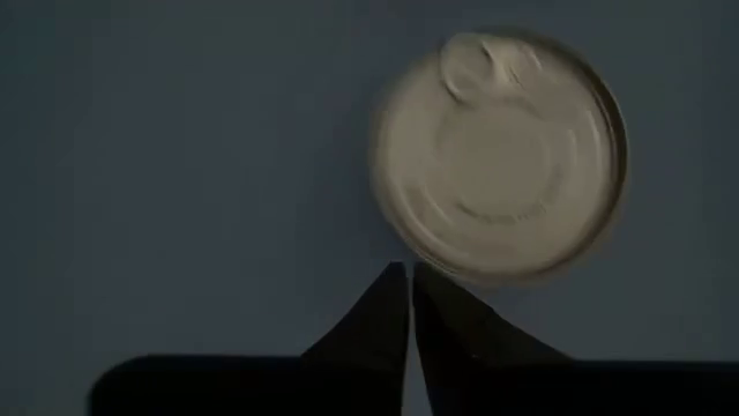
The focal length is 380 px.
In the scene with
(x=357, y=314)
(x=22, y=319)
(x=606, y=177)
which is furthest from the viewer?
(x=22, y=319)

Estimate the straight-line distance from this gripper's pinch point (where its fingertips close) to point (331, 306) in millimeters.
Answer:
53

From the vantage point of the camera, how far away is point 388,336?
62mm

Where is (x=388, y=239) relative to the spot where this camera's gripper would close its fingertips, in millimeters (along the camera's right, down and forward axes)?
(-4, -7, 42)

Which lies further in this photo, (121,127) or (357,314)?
(121,127)

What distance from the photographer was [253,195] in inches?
5.91

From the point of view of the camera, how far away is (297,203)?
0.15 m

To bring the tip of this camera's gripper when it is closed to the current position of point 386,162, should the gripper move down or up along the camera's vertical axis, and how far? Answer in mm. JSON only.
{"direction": "up", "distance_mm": 35}

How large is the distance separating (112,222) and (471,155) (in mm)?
140

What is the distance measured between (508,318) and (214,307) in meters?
0.12

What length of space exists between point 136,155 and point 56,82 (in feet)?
0.14

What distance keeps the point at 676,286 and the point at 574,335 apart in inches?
1.89

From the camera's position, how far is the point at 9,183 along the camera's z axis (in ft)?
0.48

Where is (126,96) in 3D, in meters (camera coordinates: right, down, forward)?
(-0.099, -0.046, 0.149)

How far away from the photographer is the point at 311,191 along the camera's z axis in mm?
151

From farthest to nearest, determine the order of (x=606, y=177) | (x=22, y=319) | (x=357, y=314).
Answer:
(x=22, y=319) > (x=606, y=177) > (x=357, y=314)

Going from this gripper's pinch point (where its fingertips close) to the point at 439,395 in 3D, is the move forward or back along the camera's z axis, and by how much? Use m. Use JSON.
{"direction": "back", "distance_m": 0.034}

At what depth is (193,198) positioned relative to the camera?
149mm

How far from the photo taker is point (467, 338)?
62 millimetres

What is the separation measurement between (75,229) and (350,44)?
5.22 inches

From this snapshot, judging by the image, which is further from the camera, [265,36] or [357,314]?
[265,36]

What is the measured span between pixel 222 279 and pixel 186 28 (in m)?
0.10

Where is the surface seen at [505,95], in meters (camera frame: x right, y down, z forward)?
(0.043, -0.037, 0.119)

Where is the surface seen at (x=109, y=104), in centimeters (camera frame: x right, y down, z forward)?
(-10.6, -4.3, 14.9)

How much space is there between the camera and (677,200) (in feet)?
0.51

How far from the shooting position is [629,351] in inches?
6.04

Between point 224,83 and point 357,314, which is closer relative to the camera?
point 357,314
